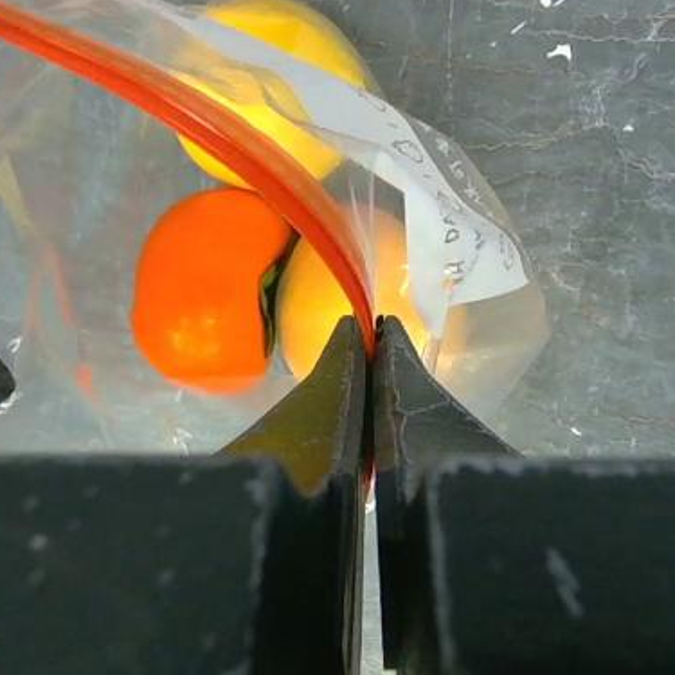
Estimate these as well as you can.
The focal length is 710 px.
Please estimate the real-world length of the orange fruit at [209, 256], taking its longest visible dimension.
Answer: 8.4 centimetres
